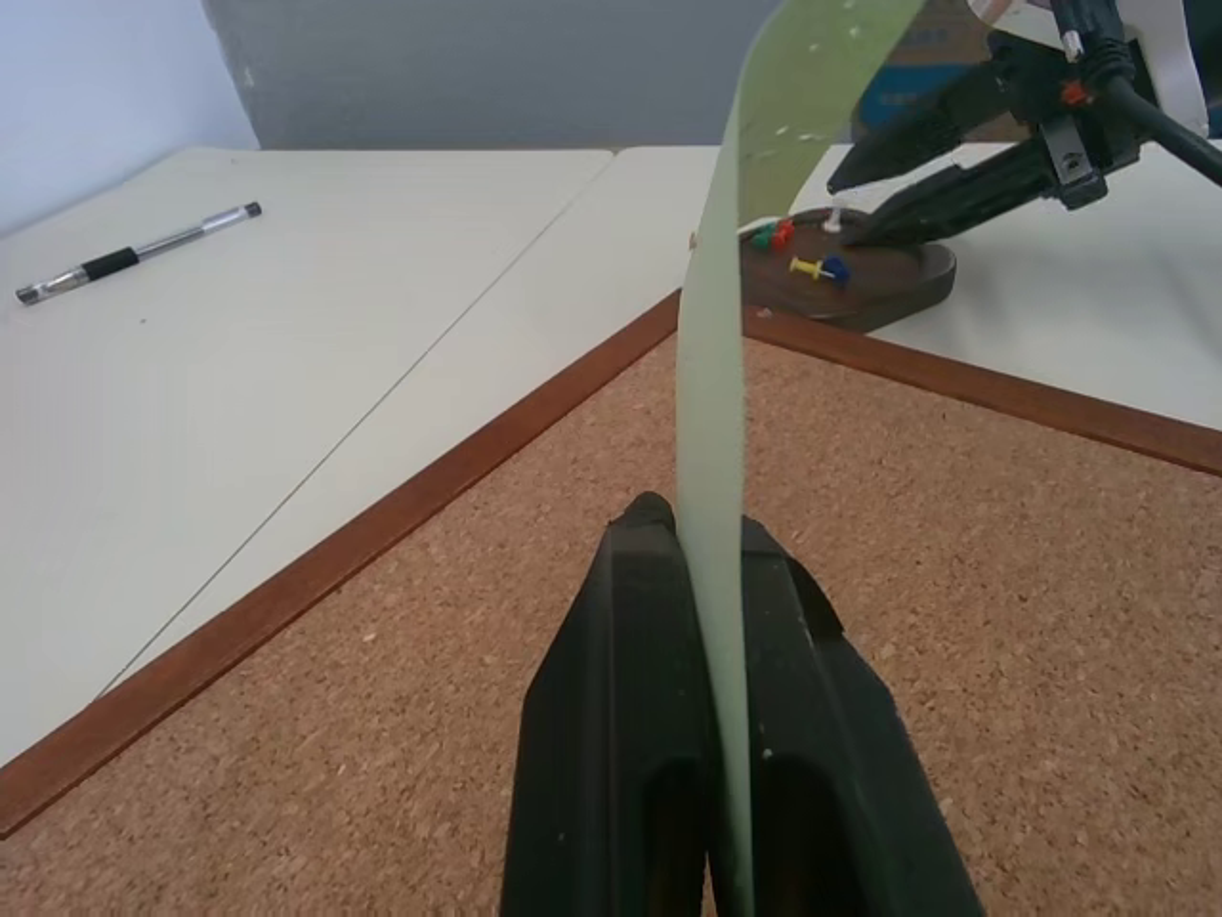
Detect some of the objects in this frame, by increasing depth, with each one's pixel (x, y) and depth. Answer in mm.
1. cork board: [1039, 608], 169 mm
2. dark brown tray: [886, 287], 284 mm
3. push pin: [833, 268], 300 mm
4. pen: [128, 256], 432 mm

